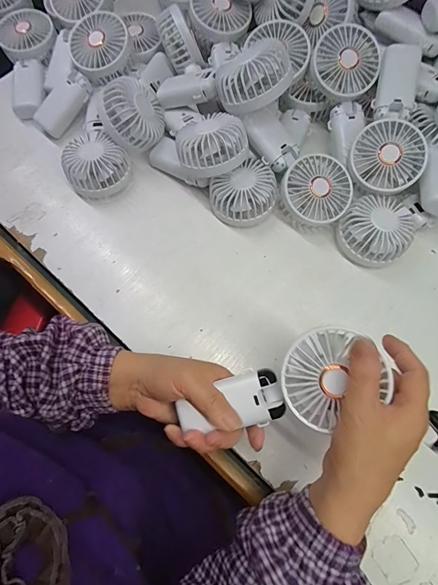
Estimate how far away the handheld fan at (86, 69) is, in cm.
48.9
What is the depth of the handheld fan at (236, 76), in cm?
41.9
